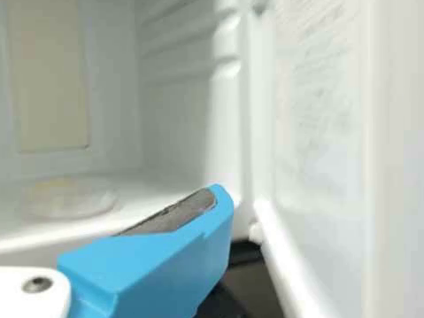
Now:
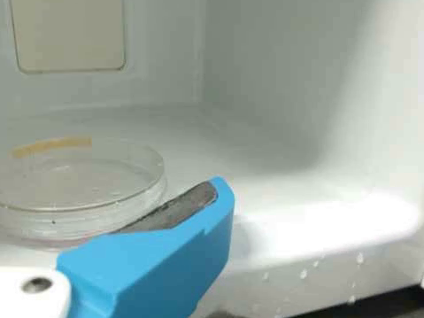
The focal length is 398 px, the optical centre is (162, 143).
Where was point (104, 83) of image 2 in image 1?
[75, 157]
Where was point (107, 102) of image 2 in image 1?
[78, 169]
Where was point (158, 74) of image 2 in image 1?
[111, 149]
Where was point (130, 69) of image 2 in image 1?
[92, 146]
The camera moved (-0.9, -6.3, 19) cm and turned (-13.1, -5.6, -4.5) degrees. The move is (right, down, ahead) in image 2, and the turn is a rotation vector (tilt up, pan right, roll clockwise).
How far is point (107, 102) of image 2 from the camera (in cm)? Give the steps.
In image 1: (78, 169)
Lens distortion: small
Without the rotation = (78, 169) rotated by (13.1, 5.6, 4.5) degrees = (119, 73)
Disparity in y = 73 - 102 = -29 px
Pixels from centre = 73 - 143 = -70 px
Depth = (focal length * move down - pixels from centre * move ahead) / disparity = (398 * (-6.3) - (-70) * 19) / (-29) = (-2507.4 - (-1330)) / (-29) = -1177.4 / (-29) = 40.6 cm
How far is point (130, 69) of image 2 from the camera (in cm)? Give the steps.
In image 1: (92, 146)
Lens distortion: small
Without the rotation = (92, 146) rotated by (13.1, 5.6, 4.5) degrees = (134, 50)
Disparity in y = 50 - 69 = -19 px
Pixels from centre = 50 - 143 = -93 px
Depth = (focal length * move down - pixels from centre * move ahead) / disparity = (398 * (-6.3) - (-93) * 19) / (-19) = (-2507.4 - (-1767)) / (-19) = -740.4 / (-19) = 39.0 cm
